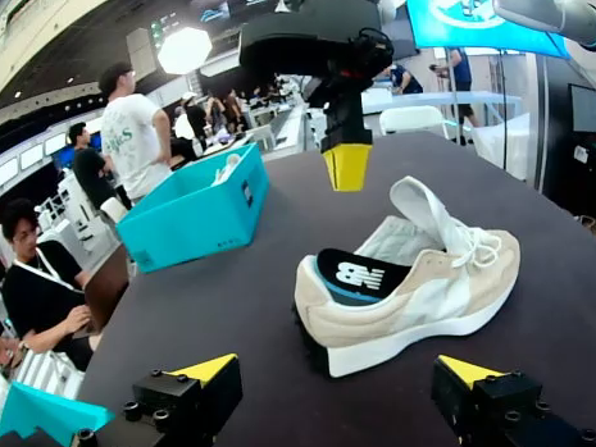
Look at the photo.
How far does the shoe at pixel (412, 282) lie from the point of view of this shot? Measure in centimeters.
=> About 20.7 cm.
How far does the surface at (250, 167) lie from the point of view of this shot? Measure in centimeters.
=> About 67.3 cm.
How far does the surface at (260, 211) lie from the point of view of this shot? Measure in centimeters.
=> About 67.0 cm.
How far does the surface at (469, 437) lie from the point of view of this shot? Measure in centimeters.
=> About 5.1 cm.
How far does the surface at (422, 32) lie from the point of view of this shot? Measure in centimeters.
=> About 123.6 cm.
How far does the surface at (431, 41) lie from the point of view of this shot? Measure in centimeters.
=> About 124.8 cm.
